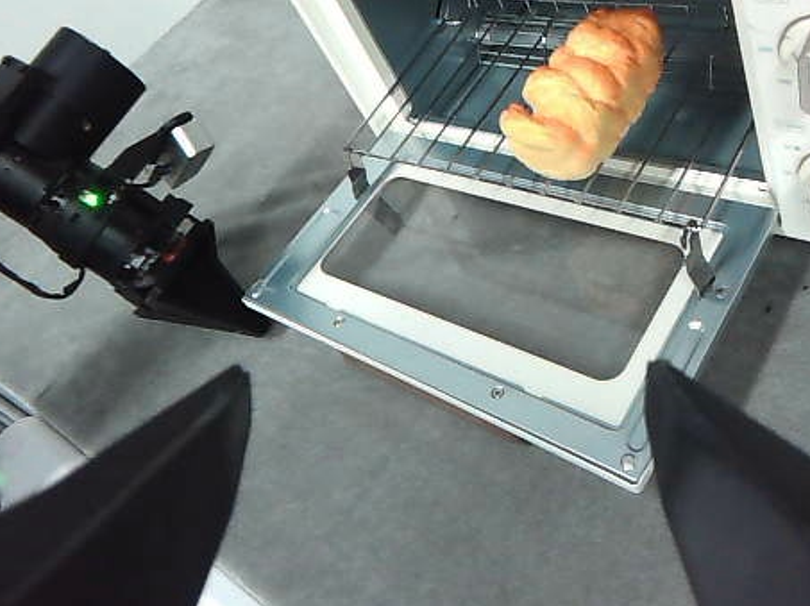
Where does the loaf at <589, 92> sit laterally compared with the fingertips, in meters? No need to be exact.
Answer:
0.07 m to the right
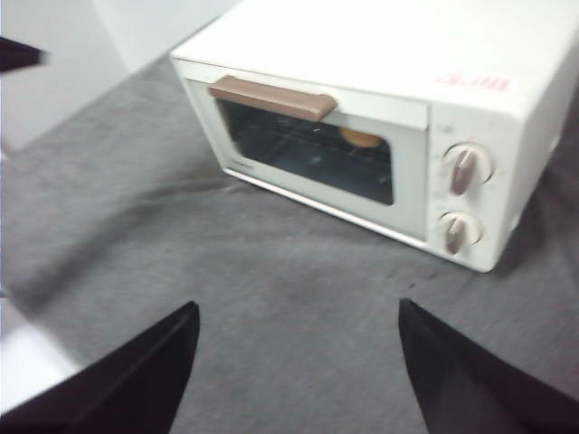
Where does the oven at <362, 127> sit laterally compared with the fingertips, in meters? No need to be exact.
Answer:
0.06 m to the right
